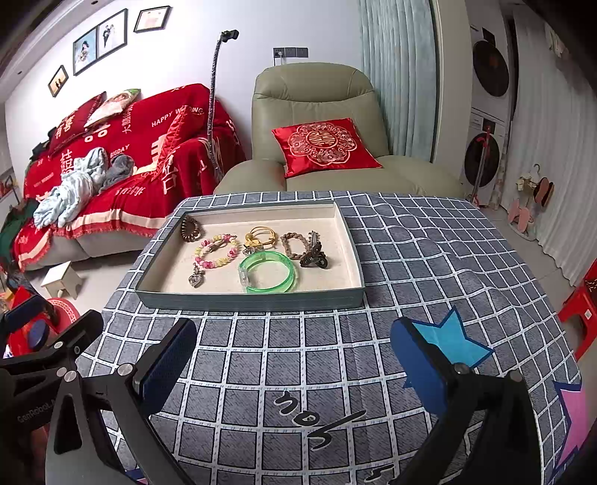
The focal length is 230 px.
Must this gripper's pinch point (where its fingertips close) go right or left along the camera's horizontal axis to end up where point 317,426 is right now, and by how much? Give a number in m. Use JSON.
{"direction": "right", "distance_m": 0.021}

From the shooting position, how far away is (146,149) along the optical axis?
1.21 metres

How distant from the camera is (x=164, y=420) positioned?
15.5 cm

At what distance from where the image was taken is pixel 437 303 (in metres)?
0.25

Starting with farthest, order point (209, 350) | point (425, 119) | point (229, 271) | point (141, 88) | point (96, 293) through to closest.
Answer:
point (141, 88)
point (96, 293)
point (425, 119)
point (229, 271)
point (209, 350)

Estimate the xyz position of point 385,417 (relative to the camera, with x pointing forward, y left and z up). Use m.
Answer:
(0.157, -0.084, -0.147)

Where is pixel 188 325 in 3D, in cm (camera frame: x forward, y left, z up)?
(9.5, 4.8, -3.3)

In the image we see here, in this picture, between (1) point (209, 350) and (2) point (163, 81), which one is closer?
(1) point (209, 350)

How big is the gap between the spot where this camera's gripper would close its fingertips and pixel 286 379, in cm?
10.8

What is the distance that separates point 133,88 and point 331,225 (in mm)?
1962

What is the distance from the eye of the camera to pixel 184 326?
9.2cm

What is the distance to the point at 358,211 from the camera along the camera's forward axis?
432mm

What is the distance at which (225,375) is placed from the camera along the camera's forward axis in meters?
0.20

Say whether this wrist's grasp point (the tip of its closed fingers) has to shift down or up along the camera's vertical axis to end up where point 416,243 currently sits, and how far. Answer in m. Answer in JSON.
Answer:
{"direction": "up", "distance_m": 0.056}

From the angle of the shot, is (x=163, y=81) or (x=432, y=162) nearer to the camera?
(x=432, y=162)

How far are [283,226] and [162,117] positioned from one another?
1442mm

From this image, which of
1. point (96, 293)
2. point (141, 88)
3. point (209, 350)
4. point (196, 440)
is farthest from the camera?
point (141, 88)

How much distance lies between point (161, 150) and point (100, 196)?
46.3 centimetres

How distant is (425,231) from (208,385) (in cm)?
41.6

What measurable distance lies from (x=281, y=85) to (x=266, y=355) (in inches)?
51.63

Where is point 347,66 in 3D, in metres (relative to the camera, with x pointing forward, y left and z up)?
(1.024, -0.341, 1.157)

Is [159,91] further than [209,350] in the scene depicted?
Yes

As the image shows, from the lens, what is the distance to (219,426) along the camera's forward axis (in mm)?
158

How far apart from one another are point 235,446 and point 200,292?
0.20 meters

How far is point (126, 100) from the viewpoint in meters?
1.06

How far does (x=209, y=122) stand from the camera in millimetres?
746

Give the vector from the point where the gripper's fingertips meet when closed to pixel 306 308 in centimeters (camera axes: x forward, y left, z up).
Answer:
(12.7, -1.5, -2.4)
